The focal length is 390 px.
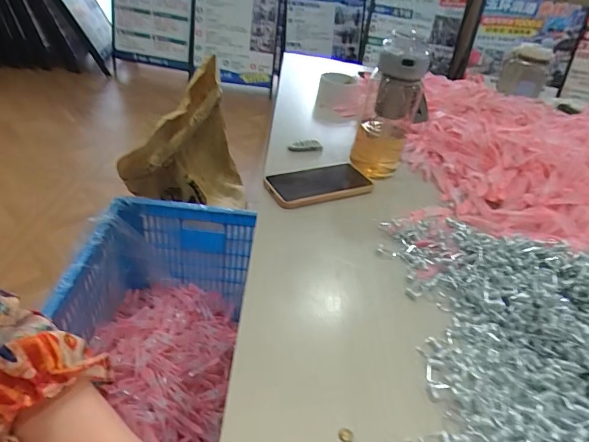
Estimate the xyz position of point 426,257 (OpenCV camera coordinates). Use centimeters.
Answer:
(16.1, 4.5, 47.4)

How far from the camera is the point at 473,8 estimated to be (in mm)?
2325

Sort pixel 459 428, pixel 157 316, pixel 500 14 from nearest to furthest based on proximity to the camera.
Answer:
pixel 459 428
pixel 157 316
pixel 500 14

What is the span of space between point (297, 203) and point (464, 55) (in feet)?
8.126

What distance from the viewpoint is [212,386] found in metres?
0.883

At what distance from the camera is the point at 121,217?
3.312 feet

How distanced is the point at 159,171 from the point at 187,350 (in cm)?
65.1

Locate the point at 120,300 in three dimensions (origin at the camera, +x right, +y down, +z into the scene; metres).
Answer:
(-0.483, 0.221, 1.081)

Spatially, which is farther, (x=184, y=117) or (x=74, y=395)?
(x=184, y=117)

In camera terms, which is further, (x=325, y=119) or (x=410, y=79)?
(x=325, y=119)

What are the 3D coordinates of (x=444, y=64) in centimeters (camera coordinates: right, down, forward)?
(98.4, -102.6, 255.0)

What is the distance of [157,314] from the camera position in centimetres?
102.4

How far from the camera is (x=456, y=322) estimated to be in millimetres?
400

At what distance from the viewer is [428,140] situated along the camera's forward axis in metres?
0.718

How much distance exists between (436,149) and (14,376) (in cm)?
66.5

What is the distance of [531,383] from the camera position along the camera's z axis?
0.345 meters

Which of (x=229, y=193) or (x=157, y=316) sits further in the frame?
(x=229, y=193)

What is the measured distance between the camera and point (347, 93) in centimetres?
82.6

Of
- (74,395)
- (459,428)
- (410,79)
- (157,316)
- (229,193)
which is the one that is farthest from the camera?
(229,193)

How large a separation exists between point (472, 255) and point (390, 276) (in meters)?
0.106

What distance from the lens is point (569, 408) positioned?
1.047 ft

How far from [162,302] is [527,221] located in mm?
909

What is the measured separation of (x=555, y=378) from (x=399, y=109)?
0.393m
